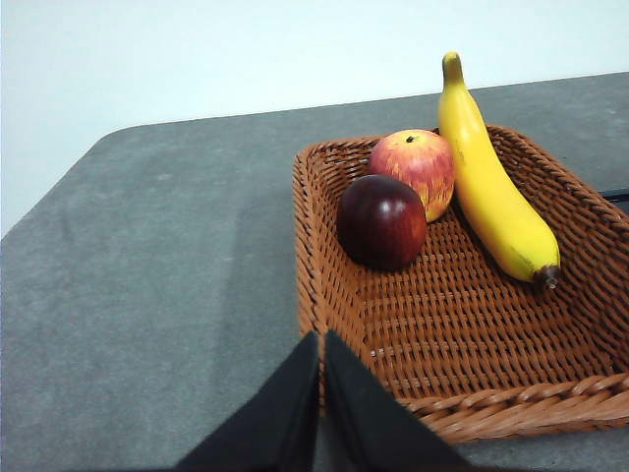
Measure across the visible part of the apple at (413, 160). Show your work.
True size ≈ 7.1 cm
Endpoints: (385, 136), (452, 194)
Apparent size = sqrt((452 - 385)^2 + (194 - 136)^2) = 89 px
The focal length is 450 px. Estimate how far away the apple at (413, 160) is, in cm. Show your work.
Depth = focal length * true size / apparent size = 450 * 7.1 / 89 = 35.9 cm
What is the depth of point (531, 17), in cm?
67.9
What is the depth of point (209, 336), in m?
0.296
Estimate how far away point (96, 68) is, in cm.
64.9
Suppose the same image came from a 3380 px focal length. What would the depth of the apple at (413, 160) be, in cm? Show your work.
Depth = focal length * true size / apparent size = 3380 * 7.1 / 89 = 269.6 cm
